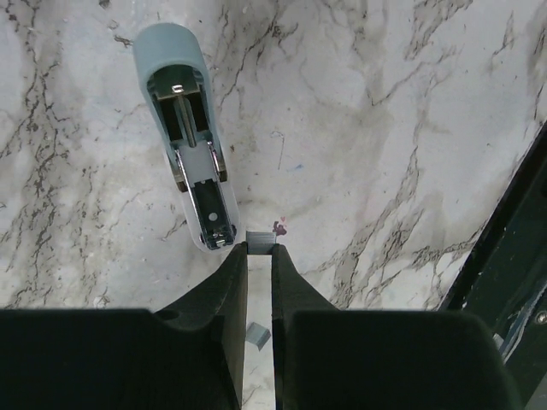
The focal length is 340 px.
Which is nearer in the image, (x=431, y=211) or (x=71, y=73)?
(x=71, y=73)

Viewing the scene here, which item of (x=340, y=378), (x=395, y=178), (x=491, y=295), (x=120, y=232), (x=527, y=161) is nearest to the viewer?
(x=340, y=378)

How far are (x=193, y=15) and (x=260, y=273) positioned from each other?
0.458 ft

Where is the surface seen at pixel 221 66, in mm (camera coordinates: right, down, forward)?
(-27, -71, 165)

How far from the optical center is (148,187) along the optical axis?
0.171 meters

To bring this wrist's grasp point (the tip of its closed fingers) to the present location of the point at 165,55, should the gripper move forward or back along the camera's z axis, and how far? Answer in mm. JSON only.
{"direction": "back", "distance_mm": 51}

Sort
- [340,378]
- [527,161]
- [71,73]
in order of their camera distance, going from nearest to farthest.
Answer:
1. [340,378]
2. [71,73]
3. [527,161]

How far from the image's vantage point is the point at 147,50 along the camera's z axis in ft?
0.328

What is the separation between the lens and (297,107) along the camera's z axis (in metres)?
0.180

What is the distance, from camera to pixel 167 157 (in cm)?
14.6

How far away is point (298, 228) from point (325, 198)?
0.077ft

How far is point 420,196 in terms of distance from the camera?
0.214 metres

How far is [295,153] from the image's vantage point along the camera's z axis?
18.6 cm

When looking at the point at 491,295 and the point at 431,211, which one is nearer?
the point at 431,211

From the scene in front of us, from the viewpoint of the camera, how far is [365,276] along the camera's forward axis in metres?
0.219

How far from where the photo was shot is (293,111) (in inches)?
7.09

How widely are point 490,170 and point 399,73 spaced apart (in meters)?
0.096

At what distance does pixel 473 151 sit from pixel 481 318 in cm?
13.3

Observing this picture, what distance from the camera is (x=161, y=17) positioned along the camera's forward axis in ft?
0.504

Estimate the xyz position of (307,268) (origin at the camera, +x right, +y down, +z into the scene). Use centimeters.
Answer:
(1.9, 3.7, 20.7)

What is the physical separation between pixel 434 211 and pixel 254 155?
0.126 metres

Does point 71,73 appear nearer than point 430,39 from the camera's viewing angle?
Yes

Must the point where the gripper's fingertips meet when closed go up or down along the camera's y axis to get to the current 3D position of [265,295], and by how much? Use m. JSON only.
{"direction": "down", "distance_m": 0.034}

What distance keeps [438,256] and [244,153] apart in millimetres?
152

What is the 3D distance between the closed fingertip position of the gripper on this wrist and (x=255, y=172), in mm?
52

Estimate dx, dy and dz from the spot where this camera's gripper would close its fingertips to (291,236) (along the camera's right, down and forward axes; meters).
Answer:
(0.015, -0.003, 0.049)

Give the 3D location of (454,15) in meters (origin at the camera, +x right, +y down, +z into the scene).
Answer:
(0.101, -0.110, 0.189)
